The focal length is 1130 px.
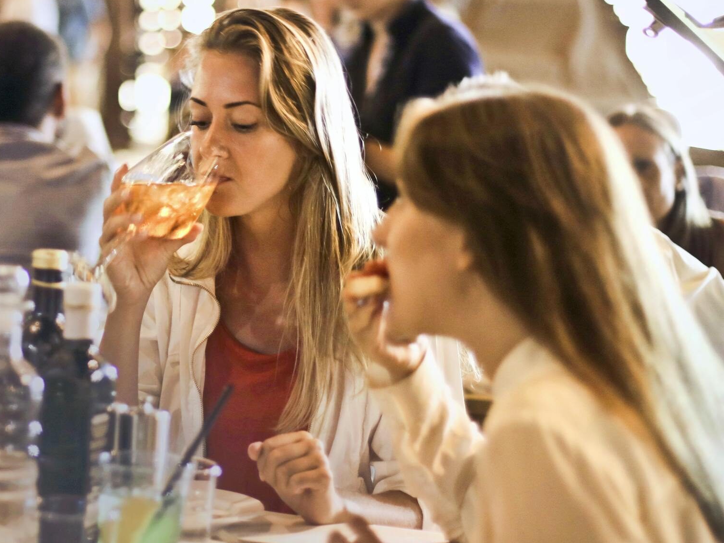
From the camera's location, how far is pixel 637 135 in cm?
327

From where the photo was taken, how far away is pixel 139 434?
1.21 meters

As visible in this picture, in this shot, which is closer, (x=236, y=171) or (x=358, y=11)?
(x=236, y=171)

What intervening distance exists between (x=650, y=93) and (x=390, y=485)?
22.0 feet

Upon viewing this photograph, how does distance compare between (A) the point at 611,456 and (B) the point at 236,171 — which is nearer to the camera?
(A) the point at 611,456

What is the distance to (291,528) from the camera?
143cm

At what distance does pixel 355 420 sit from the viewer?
1804 millimetres

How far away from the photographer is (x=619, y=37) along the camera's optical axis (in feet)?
26.4

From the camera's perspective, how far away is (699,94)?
26.1 ft

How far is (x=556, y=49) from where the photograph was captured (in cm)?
828

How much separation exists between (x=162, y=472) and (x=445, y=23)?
2.90m

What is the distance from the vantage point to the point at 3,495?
3.66 ft

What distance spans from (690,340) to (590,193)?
0.57 feet

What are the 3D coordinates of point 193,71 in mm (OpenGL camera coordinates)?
(-301, 358, -2000)

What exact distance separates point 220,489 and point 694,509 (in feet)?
2.34

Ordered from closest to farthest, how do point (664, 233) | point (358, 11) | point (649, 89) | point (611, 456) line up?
1. point (611, 456)
2. point (664, 233)
3. point (358, 11)
4. point (649, 89)

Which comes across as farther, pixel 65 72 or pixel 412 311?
pixel 65 72

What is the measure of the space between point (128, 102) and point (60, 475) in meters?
8.74

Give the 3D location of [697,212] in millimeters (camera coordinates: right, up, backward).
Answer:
(957, 168, -3277)

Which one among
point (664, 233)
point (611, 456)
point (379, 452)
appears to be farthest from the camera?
point (664, 233)

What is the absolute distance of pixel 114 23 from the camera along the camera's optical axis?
31.0 feet

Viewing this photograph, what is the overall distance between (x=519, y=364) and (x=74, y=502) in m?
0.47

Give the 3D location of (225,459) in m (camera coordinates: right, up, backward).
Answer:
(-0.22, -0.31, -1.85)
